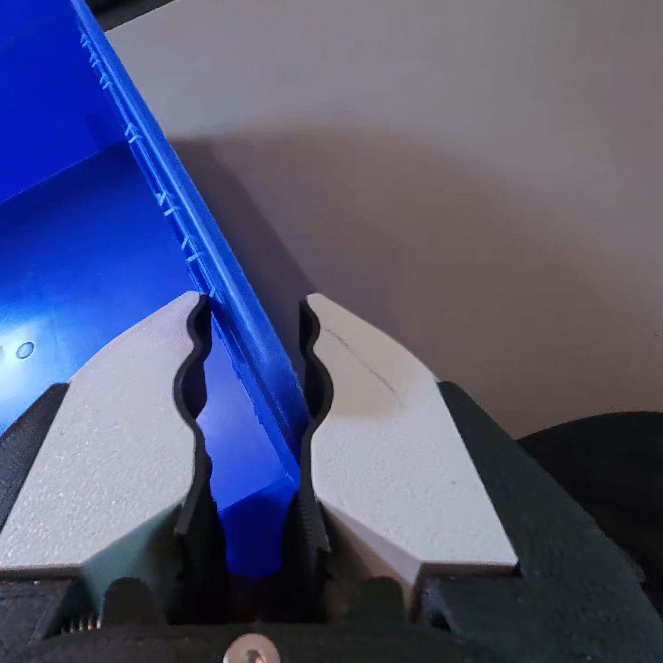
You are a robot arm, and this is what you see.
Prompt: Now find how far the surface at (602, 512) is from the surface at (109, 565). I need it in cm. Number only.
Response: 14

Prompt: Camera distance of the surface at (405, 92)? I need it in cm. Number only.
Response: 28

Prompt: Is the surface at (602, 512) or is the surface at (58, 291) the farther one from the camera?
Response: surface at (58, 291)

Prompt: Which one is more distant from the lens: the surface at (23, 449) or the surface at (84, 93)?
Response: surface at (84, 93)

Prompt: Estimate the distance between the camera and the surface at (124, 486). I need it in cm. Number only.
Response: 7

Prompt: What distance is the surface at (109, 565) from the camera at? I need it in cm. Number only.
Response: 6

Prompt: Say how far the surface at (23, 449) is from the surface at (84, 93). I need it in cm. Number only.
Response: 28

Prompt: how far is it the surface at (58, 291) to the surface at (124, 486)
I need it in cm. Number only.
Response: 21

